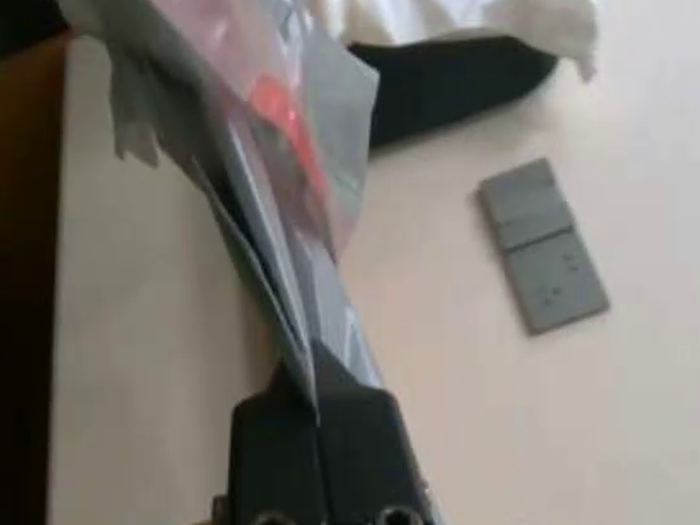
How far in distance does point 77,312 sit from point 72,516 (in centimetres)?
11.3

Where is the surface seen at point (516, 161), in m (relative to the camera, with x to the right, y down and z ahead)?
(0.208, -0.096, 0.846)

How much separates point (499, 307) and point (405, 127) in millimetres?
230

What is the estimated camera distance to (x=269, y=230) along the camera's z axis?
0.121m

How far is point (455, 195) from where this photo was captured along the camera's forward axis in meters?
0.835

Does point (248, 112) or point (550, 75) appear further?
point (550, 75)

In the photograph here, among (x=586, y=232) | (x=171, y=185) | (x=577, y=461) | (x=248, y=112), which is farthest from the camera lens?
(x=586, y=232)

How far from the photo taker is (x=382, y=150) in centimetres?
88.4

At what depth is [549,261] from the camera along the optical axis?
2.535ft

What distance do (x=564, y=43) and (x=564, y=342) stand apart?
0.951ft

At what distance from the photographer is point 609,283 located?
2.466 ft

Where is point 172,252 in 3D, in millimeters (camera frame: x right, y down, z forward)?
(-124, -6, 423)

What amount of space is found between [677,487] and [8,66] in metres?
0.709

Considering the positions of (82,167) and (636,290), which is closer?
(82,167)

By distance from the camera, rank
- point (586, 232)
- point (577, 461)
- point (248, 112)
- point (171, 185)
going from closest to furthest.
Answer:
point (248, 112) → point (171, 185) → point (577, 461) → point (586, 232)

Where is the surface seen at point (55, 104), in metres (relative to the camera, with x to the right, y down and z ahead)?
(-0.286, -0.116, 0.580)

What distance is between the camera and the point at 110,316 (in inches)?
16.13

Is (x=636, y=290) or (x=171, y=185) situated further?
(x=636, y=290)

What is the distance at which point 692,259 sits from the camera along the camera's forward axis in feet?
2.463

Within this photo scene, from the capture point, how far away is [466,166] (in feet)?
2.801

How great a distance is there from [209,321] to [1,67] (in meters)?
0.337

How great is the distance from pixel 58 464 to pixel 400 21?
565 mm

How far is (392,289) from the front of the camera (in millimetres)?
783
